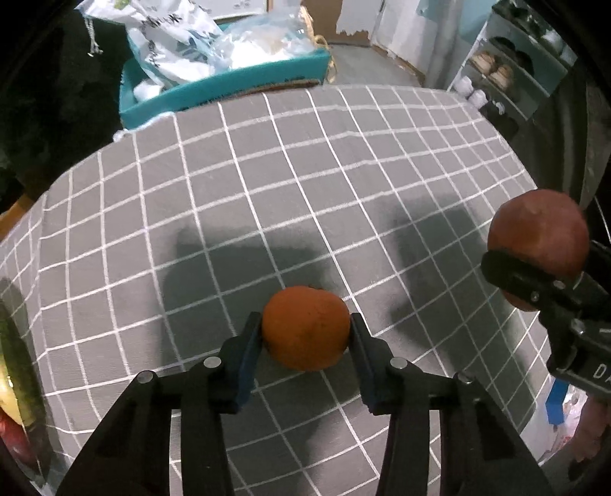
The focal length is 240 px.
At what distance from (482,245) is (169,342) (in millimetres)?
281

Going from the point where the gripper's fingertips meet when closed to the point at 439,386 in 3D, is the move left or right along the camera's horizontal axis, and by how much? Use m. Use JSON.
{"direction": "right", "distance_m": 0.046}

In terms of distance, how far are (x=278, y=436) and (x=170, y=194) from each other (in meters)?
0.187

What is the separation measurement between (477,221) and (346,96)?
0.189m

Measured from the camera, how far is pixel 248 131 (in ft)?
0.570

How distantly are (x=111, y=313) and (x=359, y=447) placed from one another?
7.53 inches

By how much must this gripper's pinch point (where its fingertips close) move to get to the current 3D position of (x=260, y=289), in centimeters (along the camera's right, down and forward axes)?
(-2.8, -1.4, 1.9)

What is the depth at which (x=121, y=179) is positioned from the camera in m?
0.146

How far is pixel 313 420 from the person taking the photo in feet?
0.402

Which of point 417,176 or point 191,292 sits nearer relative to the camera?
point 191,292

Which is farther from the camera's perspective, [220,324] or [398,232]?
[398,232]

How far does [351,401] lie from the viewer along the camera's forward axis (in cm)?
13.0

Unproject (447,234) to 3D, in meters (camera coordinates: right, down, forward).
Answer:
(0.132, -0.022, 0.186)

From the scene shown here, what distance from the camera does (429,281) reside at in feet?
0.551

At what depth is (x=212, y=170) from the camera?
166 millimetres

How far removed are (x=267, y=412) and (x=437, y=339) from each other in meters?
0.132

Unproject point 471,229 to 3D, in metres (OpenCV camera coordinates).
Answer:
(0.169, -0.028, 0.191)

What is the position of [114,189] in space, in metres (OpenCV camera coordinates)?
(-0.160, -0.057, 0.143)

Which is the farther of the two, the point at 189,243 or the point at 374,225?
the point at 374,225

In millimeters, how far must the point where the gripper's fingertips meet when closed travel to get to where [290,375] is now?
40

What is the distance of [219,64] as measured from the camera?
0.268 m

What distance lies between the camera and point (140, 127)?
237 mm

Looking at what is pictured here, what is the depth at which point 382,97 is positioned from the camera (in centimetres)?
21.2

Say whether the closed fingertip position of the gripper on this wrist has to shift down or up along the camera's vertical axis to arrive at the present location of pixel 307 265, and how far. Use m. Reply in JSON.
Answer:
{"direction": "up", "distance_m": 0.029}

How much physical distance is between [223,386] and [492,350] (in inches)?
8.44

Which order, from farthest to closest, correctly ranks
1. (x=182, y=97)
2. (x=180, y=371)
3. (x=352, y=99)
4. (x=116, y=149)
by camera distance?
(x=182, y=97) > (x=352, y=99) > (x=116, y=149) > (x=180, y=371)

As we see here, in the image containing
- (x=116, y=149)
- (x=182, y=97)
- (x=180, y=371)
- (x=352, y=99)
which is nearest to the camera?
(x=180, y=371)
